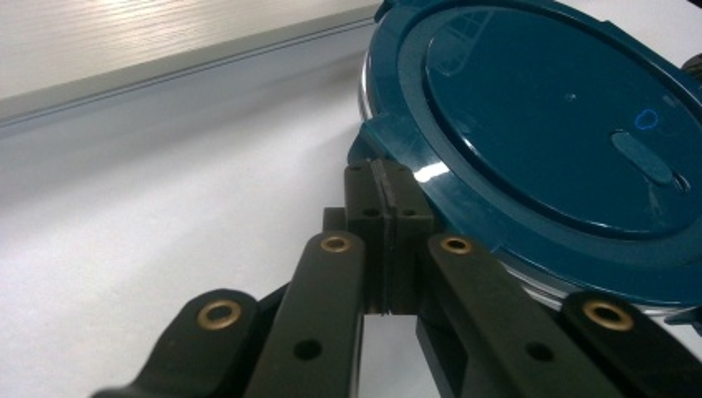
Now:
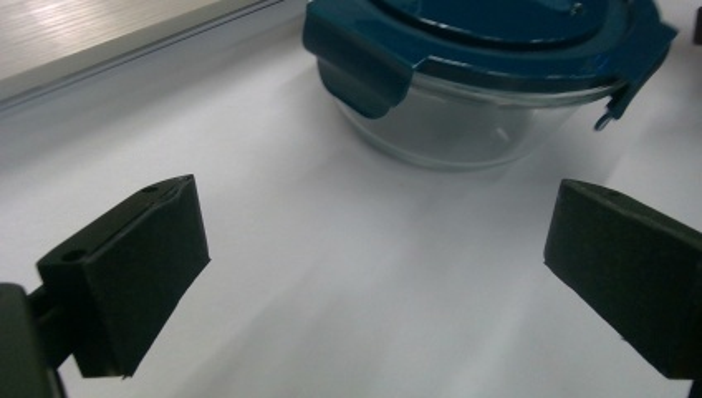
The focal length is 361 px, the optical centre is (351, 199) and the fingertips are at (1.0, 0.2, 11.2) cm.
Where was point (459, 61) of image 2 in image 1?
[539, 263]
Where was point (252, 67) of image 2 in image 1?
[283, 117]
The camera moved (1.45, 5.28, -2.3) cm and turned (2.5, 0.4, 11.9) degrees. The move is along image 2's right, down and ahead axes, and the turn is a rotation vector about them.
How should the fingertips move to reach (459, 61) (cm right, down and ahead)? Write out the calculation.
In image 1: (539, 263)
Lens distortion: small
Corrected for the turn = (539, 263) rotated by (-2.5, -0.4, -11.9) degrees = (548, 239)
Shift in y = 239 - 61 = 178 px
Pixels from centre = 239 - 199 = 40 px
Depth = (focal length × move down - pixels from centre × move ahead) / shift = (361 × 5.28 - 40 × (-2.3)) / 178 = (1906.08 - (-92)) / 178 = 1998.08 / 178 = 11.2 cm
Right of the camera = (x - centre x) × depth / focal length = (459 - 351) × 11.2 / 361 = 3.4 cm
Down from the camera = (y - centre y) × depth / focal length = (61 - 199) × 11.2 / 361 = -4.3 cm
From the fingertips = (right, down, depth) - fingertips = (3.4, -4.3, 11.2) - (1.0, 0.2, 11.2) = (2.4, -4.5, 0.0) cm
Between the fingers? no
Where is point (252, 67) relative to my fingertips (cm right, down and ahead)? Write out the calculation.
In image 1: (283, 117)
Lens distortion: small
Corrected for the turn = (283, 117) rotated by (-2.5, -0.4, -11.9) degrees = (267, 149)
Shift in y = 149 - 67 = 82 px
Pixels from centre = 149 - 199 = -50 px
Depth = (focal length × move down - pixels from centre × move ahead) / shift = (361 × 5.28 - (-50) × (-2.3)) / 82 = (1906.08 - 115) / 82 = 1791.08 / 82 = 21.8 cm
Right of the camera = (x - centre x) × depth / focal length = (252 - 351) × 21.8 / 361 = -6.0 cm
Down from the camera = (y - centre y) × depth / focal length = (67 - 199) × 21.8 / 361 = -8.0 cm
From the fingertips = (right, down, depth) - fingertips = (-6.0, -8.0, 21.8) - (1.0, 0.2, 11.2) = (-7.0, -8.2, 10.6) cm
Between the fingers? no
